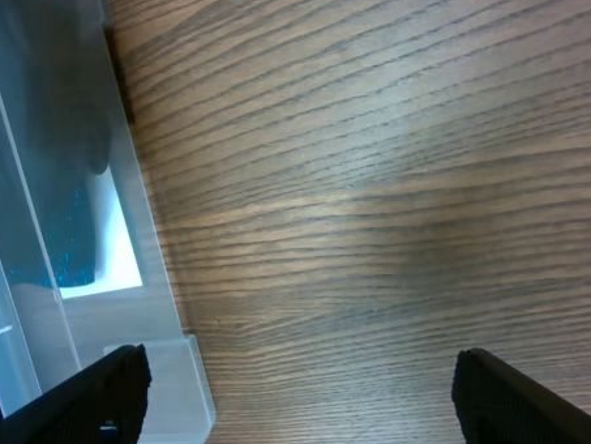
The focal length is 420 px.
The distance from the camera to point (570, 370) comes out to 0.227 m.
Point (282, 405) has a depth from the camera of 0.279 m.
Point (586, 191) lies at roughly 0.210 m from the camera.
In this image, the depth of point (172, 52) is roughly 0.254 m.
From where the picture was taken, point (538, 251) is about 0.221 m away.
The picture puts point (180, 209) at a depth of 0.272 m.
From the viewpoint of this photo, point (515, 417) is 0.070 m away.
